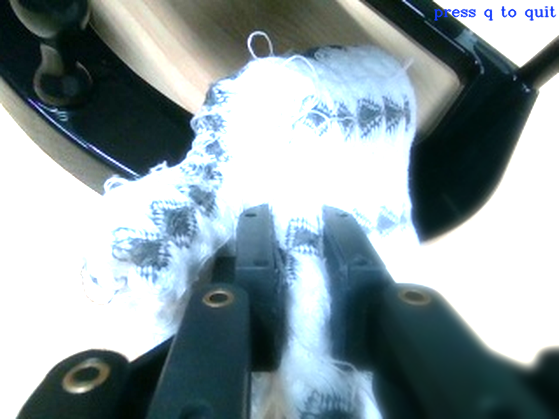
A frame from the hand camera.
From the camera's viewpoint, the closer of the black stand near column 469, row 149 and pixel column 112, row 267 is pixel column 112, row 267.
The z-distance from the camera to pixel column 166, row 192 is 8.1 cm.
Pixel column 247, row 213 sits 8.8 cm from the camera.
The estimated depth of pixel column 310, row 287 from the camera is 8.0 cm.
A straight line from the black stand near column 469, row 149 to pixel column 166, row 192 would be 16.4 cm long.
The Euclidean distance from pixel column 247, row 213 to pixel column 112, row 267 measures 3.2 cm.
